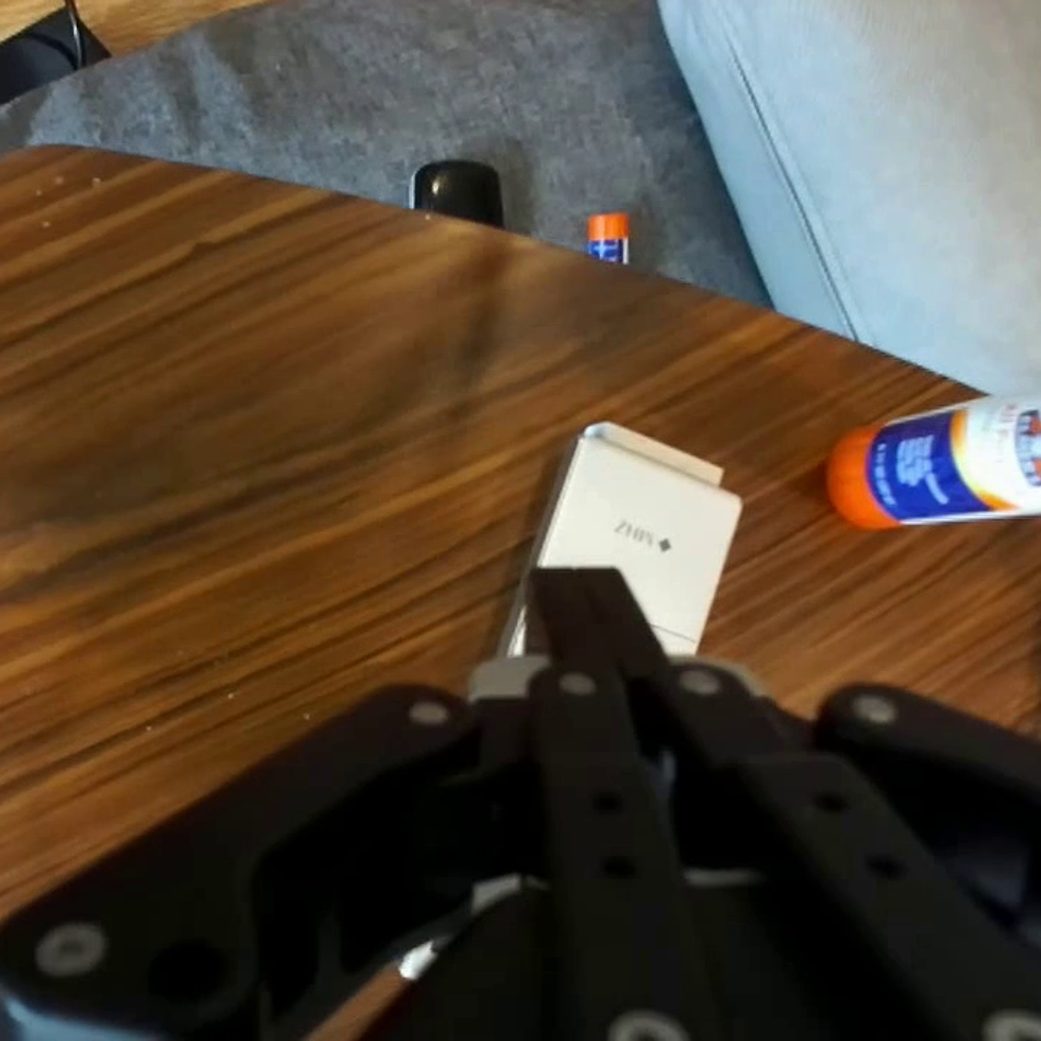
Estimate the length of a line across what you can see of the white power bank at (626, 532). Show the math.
Actual size ≈ 4.5 cm
Endpoints: (550, 502), (722, 571)
Apparent size = √((722 - 550)² + (571 - 502)²) = 185 px
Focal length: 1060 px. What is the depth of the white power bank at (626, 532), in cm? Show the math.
Distance from the camera = focal length · actual size / apparent size = 1060 · 4.5 / 185 = 25.8 cm
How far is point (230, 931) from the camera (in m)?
0.090
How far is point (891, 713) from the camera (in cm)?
11.9
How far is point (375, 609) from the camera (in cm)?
25.1
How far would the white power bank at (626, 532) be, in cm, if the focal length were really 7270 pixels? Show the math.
Distance from the camera = focal length · actual size / apparent size = 7270 · 4.5 / 185 = 176.8 cm
